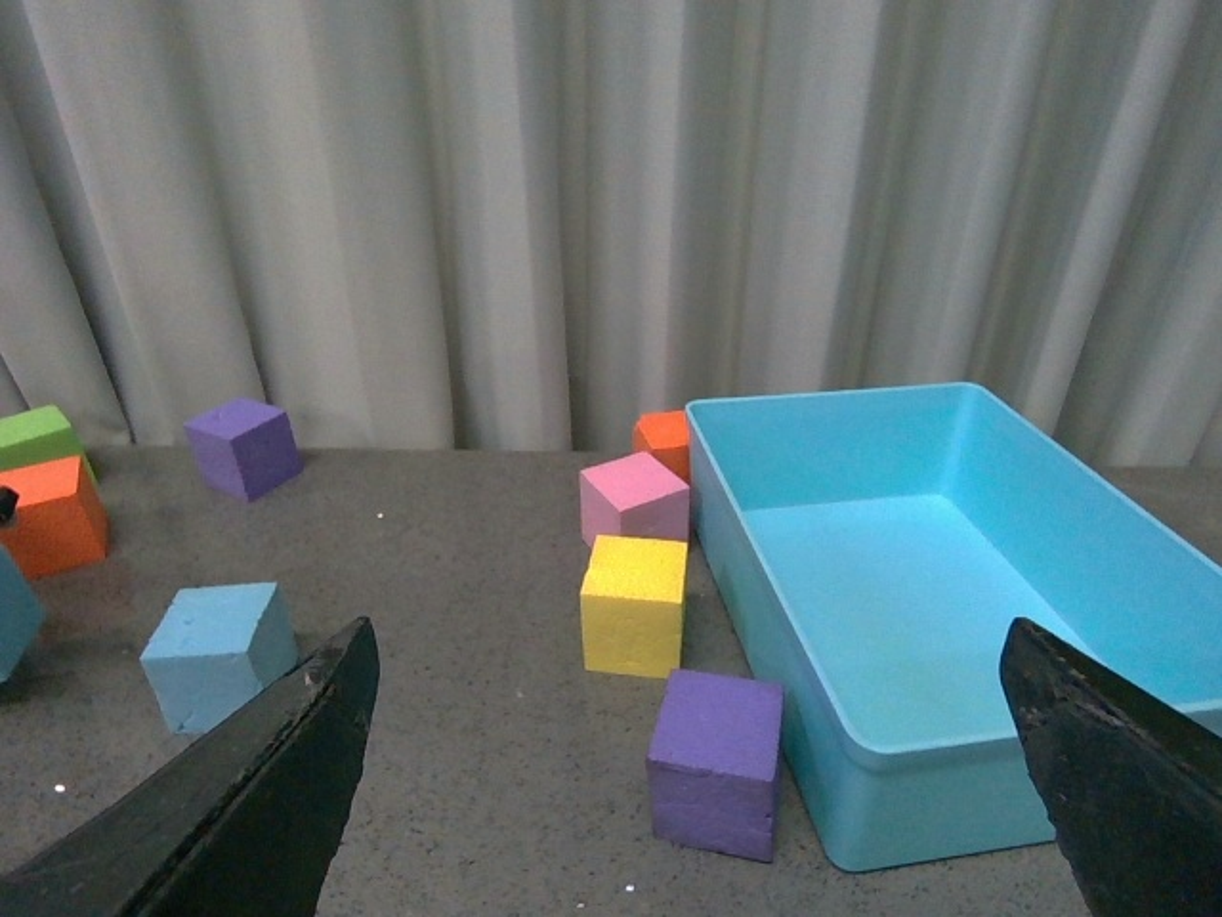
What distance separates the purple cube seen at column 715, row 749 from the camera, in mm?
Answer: 344 millimetres.
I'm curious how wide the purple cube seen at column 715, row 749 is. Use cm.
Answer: 5.7 centimetres.
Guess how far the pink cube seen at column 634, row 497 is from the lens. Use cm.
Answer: 52.3 centimetres.
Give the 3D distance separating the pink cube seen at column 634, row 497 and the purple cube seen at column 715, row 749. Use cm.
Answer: 21.1 centimetres.
